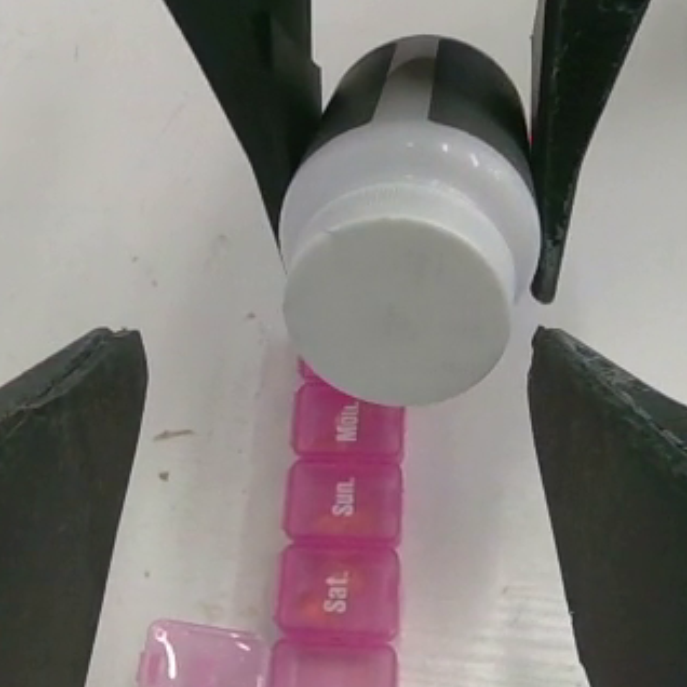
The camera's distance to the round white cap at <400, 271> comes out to 13.9 cm.
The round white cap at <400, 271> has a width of 3.8 cm.
